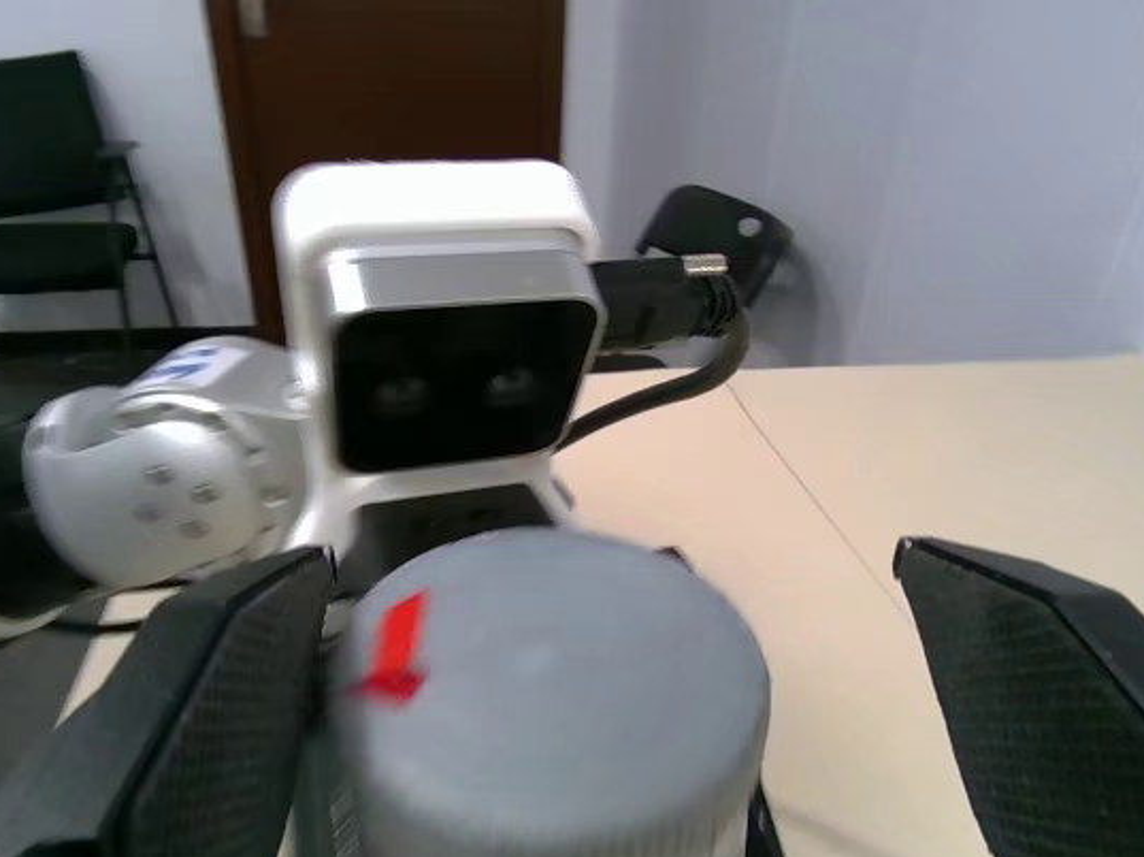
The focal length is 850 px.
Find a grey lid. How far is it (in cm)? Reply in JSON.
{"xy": [589, 708], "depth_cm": 7.8}
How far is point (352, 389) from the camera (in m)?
0.127
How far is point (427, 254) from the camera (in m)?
0.121
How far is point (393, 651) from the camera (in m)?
0.088
